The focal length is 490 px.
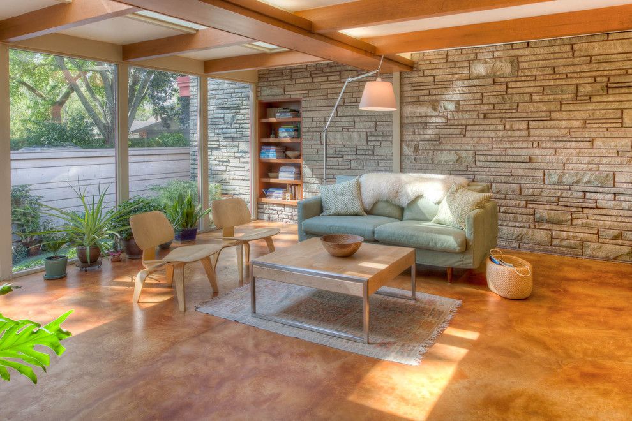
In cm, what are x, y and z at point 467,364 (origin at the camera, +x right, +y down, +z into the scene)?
(84, 85, 273)

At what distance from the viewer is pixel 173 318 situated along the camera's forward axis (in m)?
3.46

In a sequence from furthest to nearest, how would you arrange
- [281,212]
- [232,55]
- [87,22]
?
[281,212] > [232,55] > [87,22]

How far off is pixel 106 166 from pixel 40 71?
1.13 metres

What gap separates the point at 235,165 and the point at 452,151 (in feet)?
9.90

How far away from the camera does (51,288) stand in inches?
163

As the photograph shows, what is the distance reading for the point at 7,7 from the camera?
3.75 m

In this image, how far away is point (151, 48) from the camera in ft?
16.5

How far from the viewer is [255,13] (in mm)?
3432

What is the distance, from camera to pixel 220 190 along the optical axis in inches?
271

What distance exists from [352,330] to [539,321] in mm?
1303

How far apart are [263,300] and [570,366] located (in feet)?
6.90

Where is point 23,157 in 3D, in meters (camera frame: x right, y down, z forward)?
(-2.64, -0.48, 4.48)

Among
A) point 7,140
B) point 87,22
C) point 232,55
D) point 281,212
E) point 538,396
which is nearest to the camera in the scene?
point 538,396

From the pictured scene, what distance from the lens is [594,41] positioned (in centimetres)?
487

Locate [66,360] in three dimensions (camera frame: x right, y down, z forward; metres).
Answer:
(-1.41, 0.85, 2.80)

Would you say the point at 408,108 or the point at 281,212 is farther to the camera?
the point at 281,212

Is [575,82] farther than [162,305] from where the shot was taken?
Yes

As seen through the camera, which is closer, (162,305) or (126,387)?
(126,387)

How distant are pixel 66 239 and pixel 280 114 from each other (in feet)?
11.4

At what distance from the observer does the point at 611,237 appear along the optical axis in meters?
4.96

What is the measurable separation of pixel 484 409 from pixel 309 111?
16.8 feet

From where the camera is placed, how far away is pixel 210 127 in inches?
261
